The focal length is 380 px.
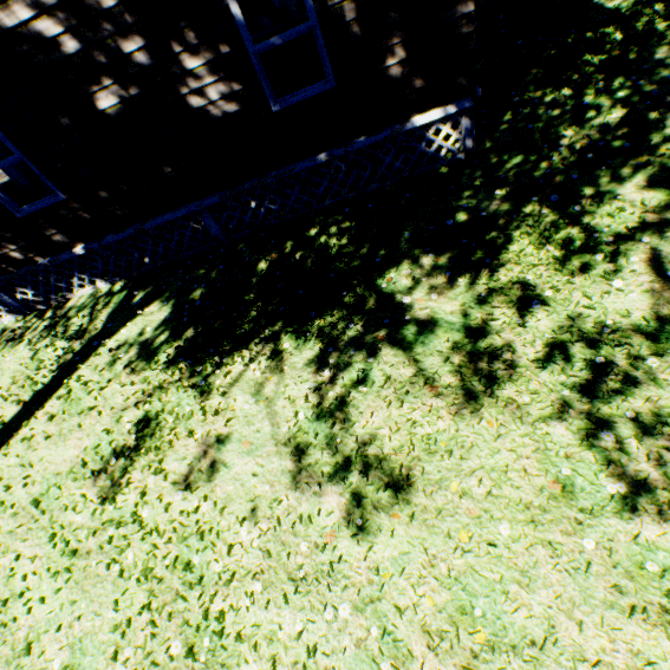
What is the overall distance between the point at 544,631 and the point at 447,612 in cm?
73

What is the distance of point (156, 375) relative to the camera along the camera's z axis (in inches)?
237

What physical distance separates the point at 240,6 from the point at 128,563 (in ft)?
51.7

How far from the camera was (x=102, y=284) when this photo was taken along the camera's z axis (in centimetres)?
818

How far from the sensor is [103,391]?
6.23 metres

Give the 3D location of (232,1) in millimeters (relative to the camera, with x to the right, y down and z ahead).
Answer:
(-1333, -4313, 4838)

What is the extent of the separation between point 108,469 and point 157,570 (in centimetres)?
173

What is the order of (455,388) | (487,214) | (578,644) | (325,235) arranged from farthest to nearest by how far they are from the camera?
(325,235), (487,214), (455,388), (578,644)

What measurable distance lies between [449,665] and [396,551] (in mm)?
881

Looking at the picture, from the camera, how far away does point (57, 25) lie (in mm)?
4808

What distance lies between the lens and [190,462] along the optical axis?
486 cm

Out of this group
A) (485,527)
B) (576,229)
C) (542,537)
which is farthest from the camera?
(576,229)

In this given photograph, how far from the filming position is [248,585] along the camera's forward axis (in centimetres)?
384

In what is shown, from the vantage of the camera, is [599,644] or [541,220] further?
[541,220]

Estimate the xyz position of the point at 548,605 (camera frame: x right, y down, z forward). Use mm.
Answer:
(1720, 2179, 3093)

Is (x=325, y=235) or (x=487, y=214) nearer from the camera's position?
(x=487, y=214)

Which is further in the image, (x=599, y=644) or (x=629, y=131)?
(x=629, y=131)

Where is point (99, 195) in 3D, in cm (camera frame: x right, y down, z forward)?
(-416, -247, 660)

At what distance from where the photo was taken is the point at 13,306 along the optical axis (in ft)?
27.2

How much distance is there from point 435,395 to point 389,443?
0.77 meters

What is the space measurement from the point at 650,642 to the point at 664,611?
25 cm

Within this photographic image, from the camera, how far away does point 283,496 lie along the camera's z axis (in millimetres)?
4270

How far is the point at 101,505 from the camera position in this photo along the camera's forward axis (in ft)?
16.2
